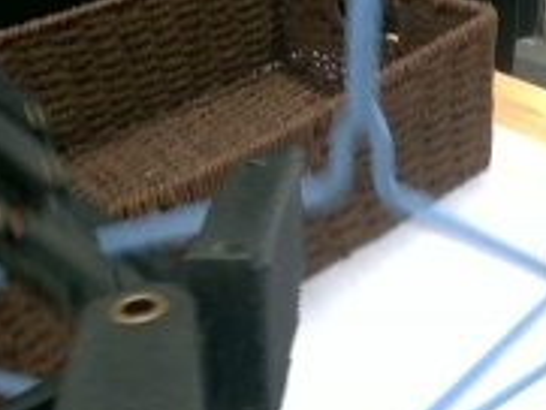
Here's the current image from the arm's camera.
Ranking the surface at (46, 61) and the surface at (98, 348) by distance from the camera, which comes out farther?
the surface at (46, 61)

Give me the depth of the surface at (538, 290). I need it in mm.
approx. 363 mm

How much extra depth does the surface at (31, 73) have over the surface at (339, 128)? I need it in mm.
approx. 159 mm

I need to know if the surface at (125, 354) is closer than 200 mm to the camera.
yep

Checking: how far is the surface at (387, 203) from my camera right now? I need it in mm.
approx. 415 mm

dist the surface at (387, 203) to the surface at (339, 128)? I need it in mm.
approx. 79 mm

